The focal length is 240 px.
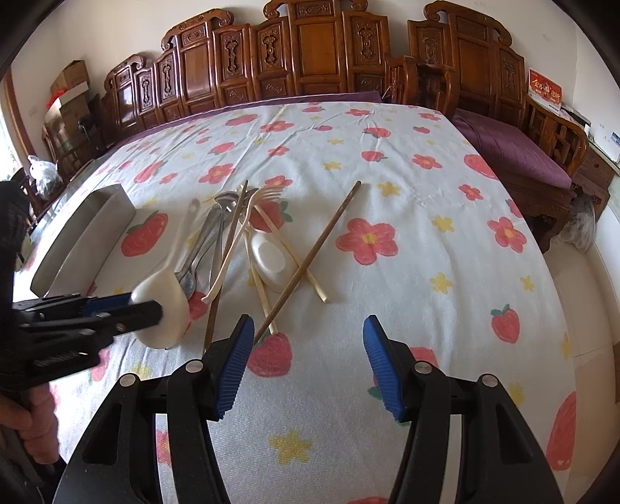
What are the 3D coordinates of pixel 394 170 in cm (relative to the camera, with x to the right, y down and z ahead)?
(11.0, -11.7, 27.8)

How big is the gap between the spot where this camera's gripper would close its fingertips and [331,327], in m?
0.038

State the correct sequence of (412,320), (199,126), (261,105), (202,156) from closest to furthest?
(412,320) → (202,156) → (199,126) → (261,105)

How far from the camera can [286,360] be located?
0.494ft

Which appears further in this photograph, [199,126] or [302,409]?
[199,126]

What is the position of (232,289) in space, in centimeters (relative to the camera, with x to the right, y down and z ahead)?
(-6.3, 2.3, 19.0)

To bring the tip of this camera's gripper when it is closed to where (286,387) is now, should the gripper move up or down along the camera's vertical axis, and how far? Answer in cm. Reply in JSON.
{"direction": "down", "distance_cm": 4.5}

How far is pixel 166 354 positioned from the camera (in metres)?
0.157

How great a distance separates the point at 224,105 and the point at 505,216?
1.385 m

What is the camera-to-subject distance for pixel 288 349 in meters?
0.155

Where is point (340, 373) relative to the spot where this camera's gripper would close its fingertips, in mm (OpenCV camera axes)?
(20, 36, 12)

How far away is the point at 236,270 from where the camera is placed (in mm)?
202

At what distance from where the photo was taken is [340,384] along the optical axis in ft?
0.450

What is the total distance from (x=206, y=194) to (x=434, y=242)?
276 millimetres

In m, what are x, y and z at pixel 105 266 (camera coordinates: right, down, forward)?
(-0.267, 0.006, 0.228)

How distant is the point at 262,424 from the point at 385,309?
11.7 cm

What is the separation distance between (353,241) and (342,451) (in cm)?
16.7

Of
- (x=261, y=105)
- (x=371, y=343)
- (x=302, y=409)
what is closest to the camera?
(x=371, y=343)

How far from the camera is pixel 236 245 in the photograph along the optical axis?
0.719 feet

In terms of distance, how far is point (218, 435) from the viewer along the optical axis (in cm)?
11.8

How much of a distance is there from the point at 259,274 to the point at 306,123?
35.5cm

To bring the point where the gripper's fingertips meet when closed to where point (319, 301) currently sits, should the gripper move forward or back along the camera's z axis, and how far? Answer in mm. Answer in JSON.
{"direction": "forward", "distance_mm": 47}

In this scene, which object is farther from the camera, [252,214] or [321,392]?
[252,214]

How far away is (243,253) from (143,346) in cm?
12.7

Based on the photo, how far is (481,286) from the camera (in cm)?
16.5

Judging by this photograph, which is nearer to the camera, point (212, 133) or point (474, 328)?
point (474, 328)

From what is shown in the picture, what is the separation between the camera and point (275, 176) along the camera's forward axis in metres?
0.289
